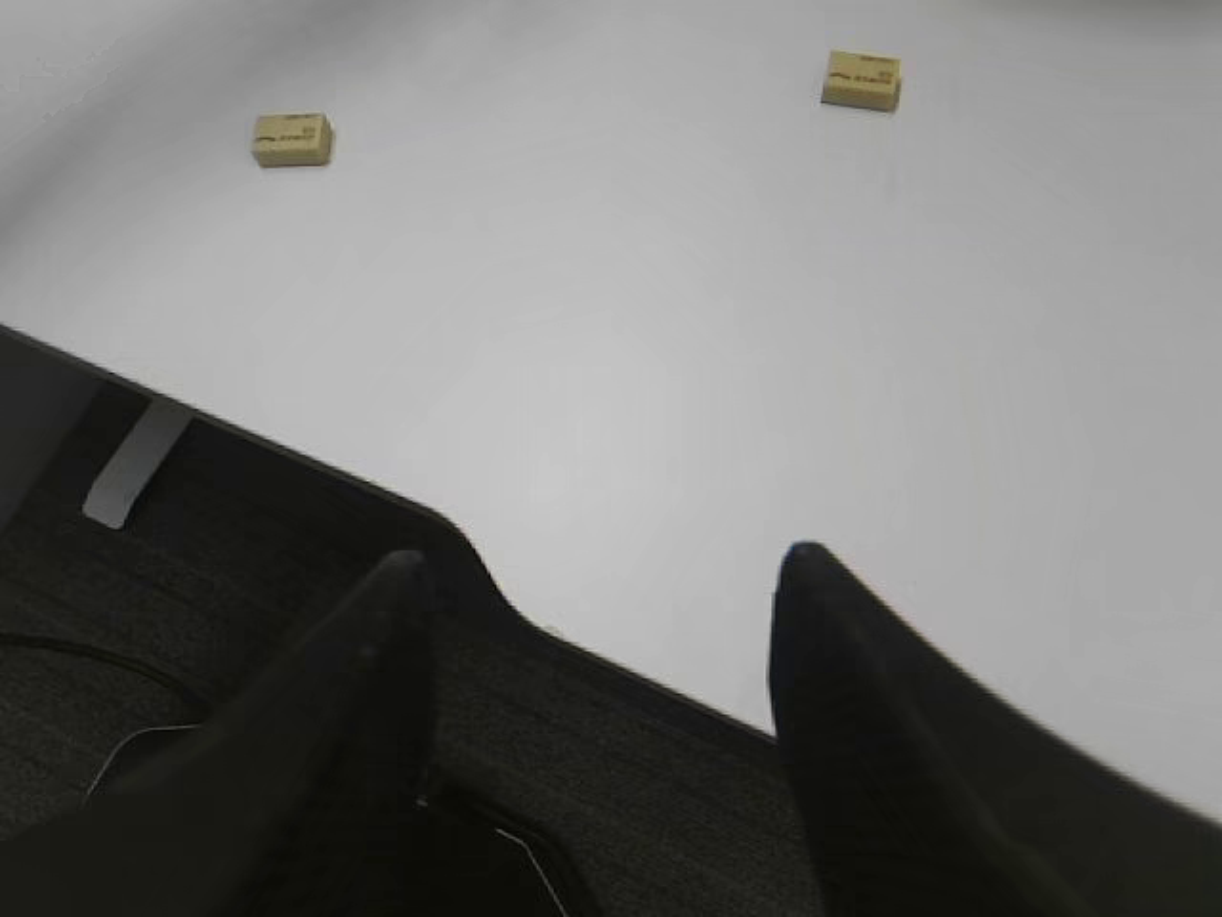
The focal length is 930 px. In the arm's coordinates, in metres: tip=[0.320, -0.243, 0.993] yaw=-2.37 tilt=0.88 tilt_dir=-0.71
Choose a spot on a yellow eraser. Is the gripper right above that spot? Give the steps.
Yellow eraser: pixel (863, 81)
Spot straight below the gripper: (688, 838)
Error right in the image ≈ 0.100 m
Error up in the image ≈ 0.285 m
Image right, in the arm's axes = (cos(yaw), sin(yaw)) = (cos(-2.37), sin(-2.37)) = (-0.717, -0.697)
Image up, in the arm's axes = (-sin(yaw), cos(yaw)) = (0.697, -0.717)
Move = error right × image right + error up × image up = 0.100 × (-0.717, -0.697) + 0.285 × (0.697, -0.717) = (0.127, -0.274) m
Goal = tip + move = (0.320, -0.243) + (0.127, -0.274) = (0.447, -0.517) m
Distance to move = √(0.127² + (-0.274)²) = 0.302 m
Lined up (within 0.02 m)? 0.302 ≥ 0.02, so no
